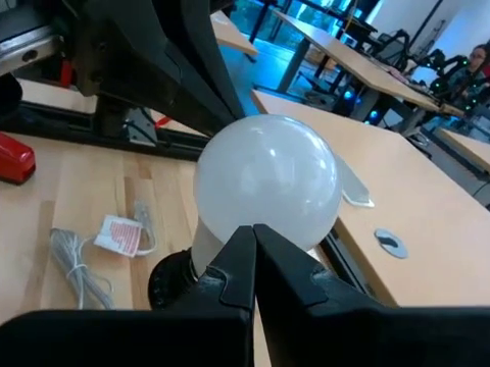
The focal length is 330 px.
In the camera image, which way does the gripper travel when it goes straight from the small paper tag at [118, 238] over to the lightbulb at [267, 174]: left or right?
Right

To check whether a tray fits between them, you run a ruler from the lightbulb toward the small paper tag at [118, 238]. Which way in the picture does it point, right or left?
Left

